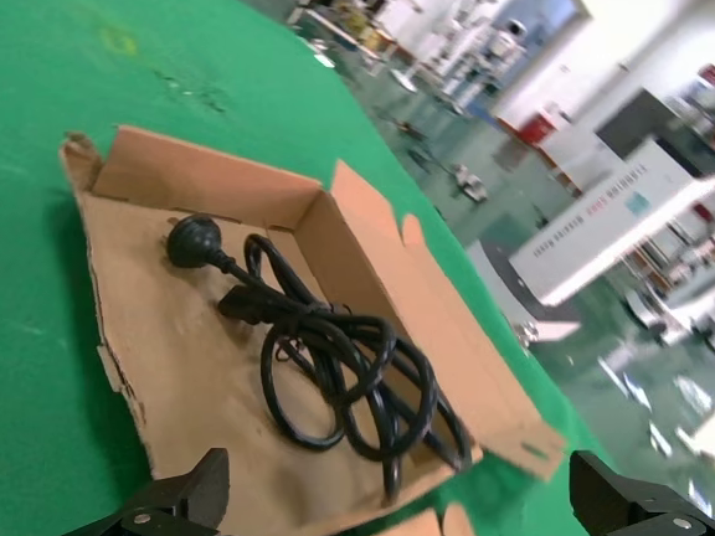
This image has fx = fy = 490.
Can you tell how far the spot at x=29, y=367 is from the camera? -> 0.22 m
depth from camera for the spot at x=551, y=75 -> 6.00 m
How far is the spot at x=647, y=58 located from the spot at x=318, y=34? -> 4.33 m
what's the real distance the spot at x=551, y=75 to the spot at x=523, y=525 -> 6.63 m
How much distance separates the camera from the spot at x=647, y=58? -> 5.93 m
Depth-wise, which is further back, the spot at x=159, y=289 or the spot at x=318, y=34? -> The spot at x=318, y=34
